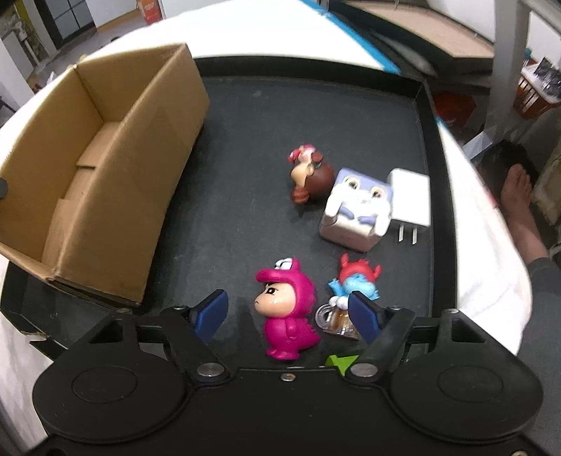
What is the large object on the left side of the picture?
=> It is an open cardboard box.
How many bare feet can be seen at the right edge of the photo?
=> One
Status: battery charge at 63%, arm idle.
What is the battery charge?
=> 63%
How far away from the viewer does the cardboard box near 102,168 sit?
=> 11.2 cm
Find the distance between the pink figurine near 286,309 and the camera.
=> 15.4 cm
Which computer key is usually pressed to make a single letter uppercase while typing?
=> The Shift key
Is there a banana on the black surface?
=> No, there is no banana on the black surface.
